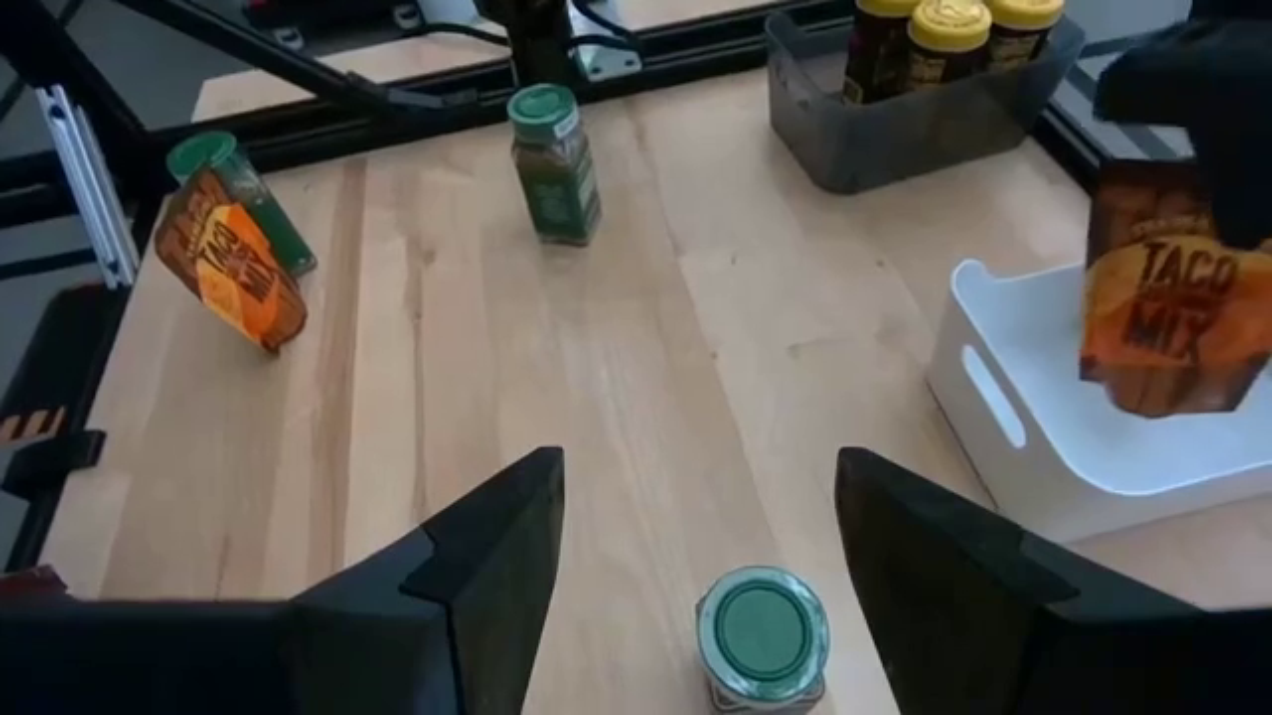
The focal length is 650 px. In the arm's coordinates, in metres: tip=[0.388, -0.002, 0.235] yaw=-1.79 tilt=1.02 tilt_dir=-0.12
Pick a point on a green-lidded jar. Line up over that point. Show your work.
Green-lidded jar: at (762, 636)
Spot straight below the gripper: (731, 655)
Error right in the picture ≈ 0.011 m
Error up in the picture ≈ 0.007 m
Picture right, in the arm's axes = (cos(yaw), sin(yaw)) = (cos(-1.79), sin(-1.79)) = (-0.217, -0.976)
Picture up, in the arm's axes = (-sin(yaw), cos(yaw)) = (0.976, -0.217)
Move = error right · picture right + error up · picture up = 0.011 · (-0.217, -0.976) + 0.007 · (0.976, -0.217) = (0.004, -0.012) m
New position = tip + move = (0.388, -0.002) + (0.004, -0.012) = (0.392, -0.014) m
Distance to move = √(0.004² + (-0.012)²) = 0.013 m
Lined up already (within 0.02 m)? 0.013 < 0.02, so yes
